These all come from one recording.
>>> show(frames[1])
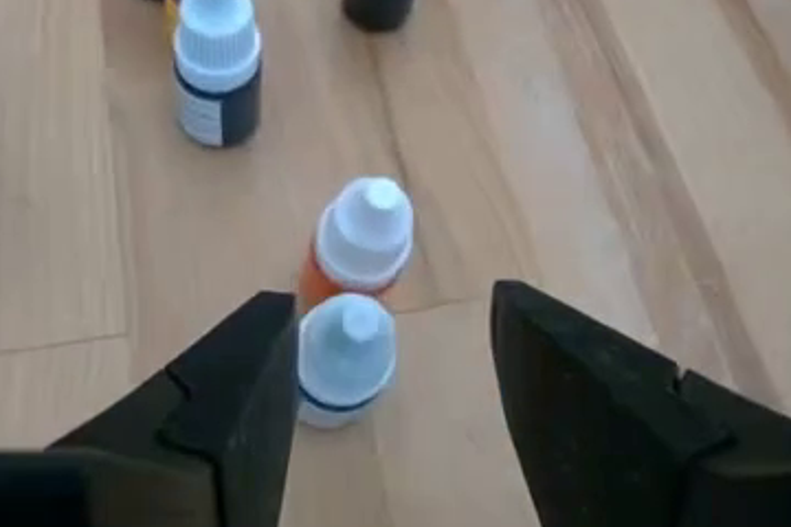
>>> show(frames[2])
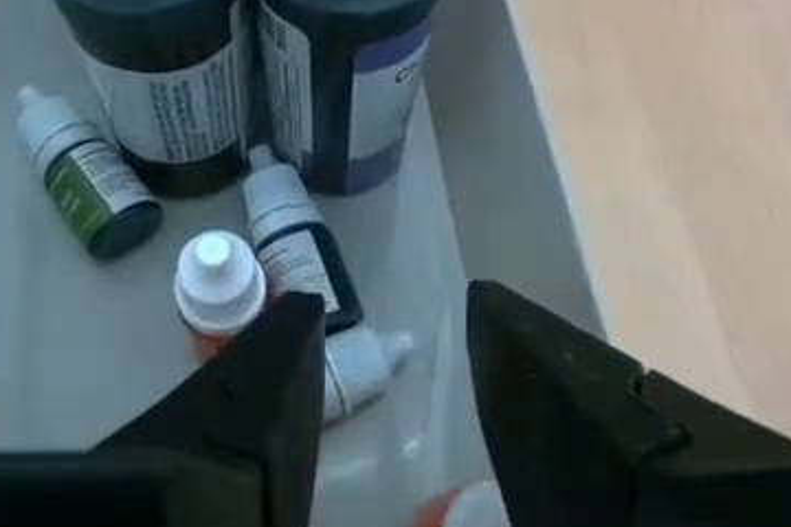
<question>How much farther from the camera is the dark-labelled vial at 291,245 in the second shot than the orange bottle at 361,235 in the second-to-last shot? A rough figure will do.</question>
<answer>4 cm</answer>
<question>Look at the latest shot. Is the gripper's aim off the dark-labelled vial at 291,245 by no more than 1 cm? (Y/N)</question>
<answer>N</answer>
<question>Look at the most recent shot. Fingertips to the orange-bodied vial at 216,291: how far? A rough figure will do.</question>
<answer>4 cm</answer>
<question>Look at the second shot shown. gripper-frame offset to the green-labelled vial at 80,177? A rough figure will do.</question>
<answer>7 cm left, 0 cm up and 6 cm forward</answer>
